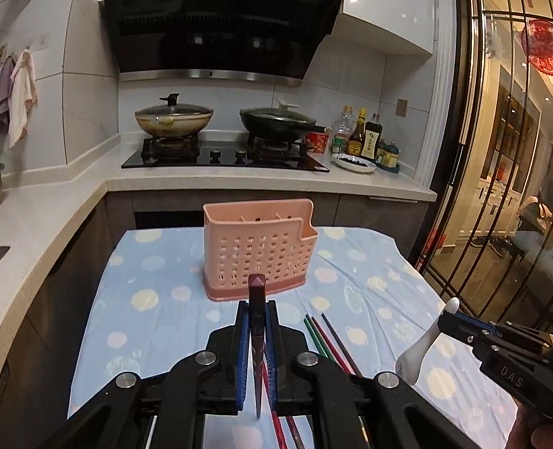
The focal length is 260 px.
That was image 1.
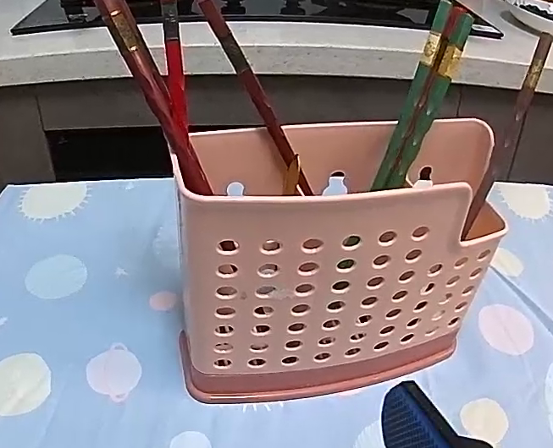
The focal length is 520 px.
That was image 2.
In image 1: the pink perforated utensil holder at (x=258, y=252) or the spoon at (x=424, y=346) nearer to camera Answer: The spoon.
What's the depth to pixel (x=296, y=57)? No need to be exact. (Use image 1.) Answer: ~40 inches.
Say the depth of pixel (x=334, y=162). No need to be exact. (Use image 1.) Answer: ~45 inches.
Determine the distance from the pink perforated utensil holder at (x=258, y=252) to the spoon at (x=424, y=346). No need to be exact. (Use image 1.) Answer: ~10 inches.
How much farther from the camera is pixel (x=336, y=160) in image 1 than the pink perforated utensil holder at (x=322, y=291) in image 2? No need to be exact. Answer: 32 inches.
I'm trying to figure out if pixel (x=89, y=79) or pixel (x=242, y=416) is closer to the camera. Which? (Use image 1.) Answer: Pixel (x=242, y=416).
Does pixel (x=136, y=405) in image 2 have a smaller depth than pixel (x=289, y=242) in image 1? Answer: Yes.
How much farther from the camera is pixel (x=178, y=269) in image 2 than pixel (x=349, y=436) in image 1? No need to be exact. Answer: 13 inches.
